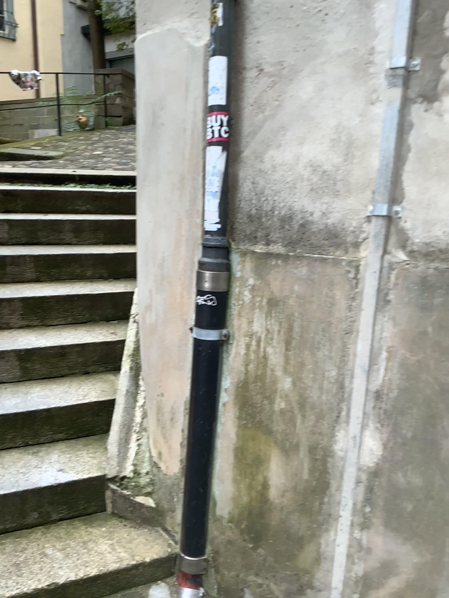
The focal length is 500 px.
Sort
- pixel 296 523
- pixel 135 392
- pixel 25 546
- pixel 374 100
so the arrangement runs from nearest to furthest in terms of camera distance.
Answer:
pixel 374 100, pixel 296 523, pixel 25 546, pixel 135 392

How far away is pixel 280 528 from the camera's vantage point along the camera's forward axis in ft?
5.35

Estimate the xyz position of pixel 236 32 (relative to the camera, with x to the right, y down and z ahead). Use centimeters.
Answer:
(4, -88, 168)

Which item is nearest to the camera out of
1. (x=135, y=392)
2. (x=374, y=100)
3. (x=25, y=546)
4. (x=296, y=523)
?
(x=374, y=100)

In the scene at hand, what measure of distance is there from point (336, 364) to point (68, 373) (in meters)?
1.55

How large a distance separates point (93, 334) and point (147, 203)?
982 mm

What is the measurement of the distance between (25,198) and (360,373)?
2911 millimetres

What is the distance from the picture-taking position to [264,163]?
1.65 m

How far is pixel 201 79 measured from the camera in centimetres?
164

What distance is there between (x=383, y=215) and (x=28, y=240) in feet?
8.20

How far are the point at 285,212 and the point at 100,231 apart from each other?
6.72 ft

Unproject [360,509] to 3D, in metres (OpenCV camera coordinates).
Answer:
(0.41, 0.64, 1.47)

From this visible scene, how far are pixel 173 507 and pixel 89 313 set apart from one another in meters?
1.33

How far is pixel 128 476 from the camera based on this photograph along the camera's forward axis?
6.80ft

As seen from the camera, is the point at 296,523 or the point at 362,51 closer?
the point at 362,51

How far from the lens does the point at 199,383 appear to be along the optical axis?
1.74 metres

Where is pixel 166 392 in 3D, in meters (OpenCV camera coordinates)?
(-0.22, 0.38, 1.90)

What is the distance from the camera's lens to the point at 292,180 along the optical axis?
1589 millimetres

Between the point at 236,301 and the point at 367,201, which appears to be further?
the point at 236,301

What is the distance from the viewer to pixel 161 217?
190 centimetres

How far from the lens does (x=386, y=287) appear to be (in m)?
1.40

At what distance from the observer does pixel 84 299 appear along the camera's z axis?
2.93m

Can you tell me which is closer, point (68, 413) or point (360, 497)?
point (360, 497)
